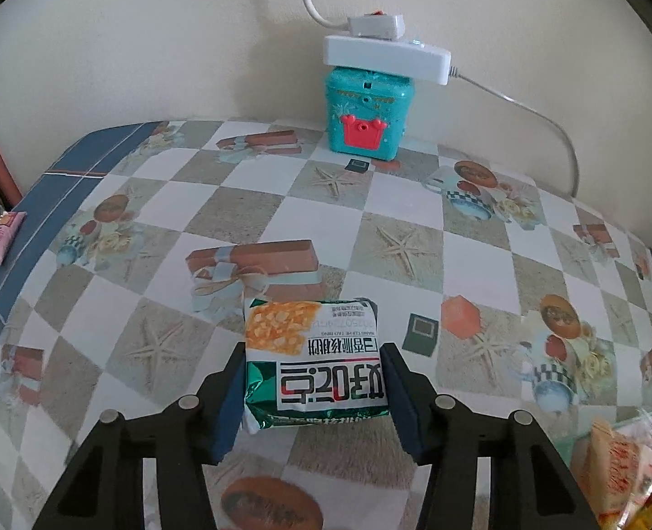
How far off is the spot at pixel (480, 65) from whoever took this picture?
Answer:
20.6 cm.
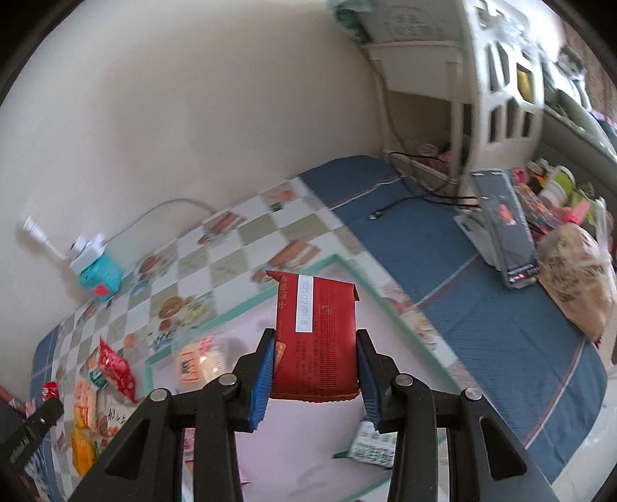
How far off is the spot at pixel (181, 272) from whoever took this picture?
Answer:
38.1 cm.
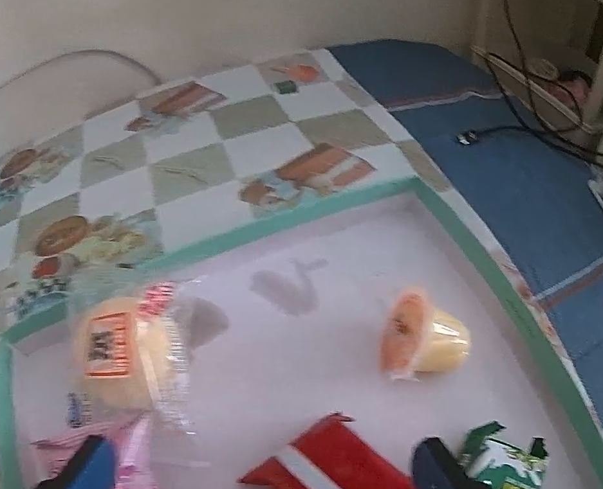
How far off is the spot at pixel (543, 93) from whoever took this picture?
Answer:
41.0 cm.
